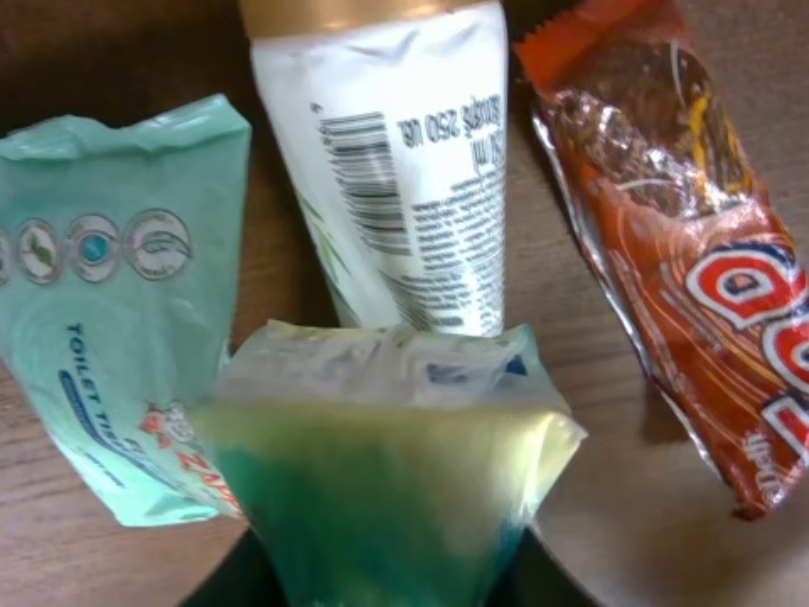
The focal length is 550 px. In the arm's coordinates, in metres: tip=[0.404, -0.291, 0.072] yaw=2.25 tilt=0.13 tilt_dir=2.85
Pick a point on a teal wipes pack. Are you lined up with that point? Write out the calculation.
Teal wipes pack: at (93, 209)
Where the gripper would land: (362, 318)
Error right in the image ≈ -0.058 m
Error up in the image ≈ 0.041 m
Image right, in the arm's axes = (cos(yaw), sin(yaw)) = (cos(2.25), sin(2.25)) = (-0.628, 0.778)
Image up, in the arm's axes = (-sin(yaw), cos(yaw)) = (-0.778, -0.628)
Move = error right * image right + error up * image up = -0.058 * (-0.628, 0.778) + 0.041 * (-0.778, -0.628) = (0.005, -0.071) m
Goal = tip + move = (0.404, -0.291) + (0.005, -0.071) = (0.409, -0.362) m
Distance to move = sqrt(0.005^2 + (-0.071)^2) = 0.071 m
Lined up (within 0.02 m)? 0.071 >= 0.02, so no
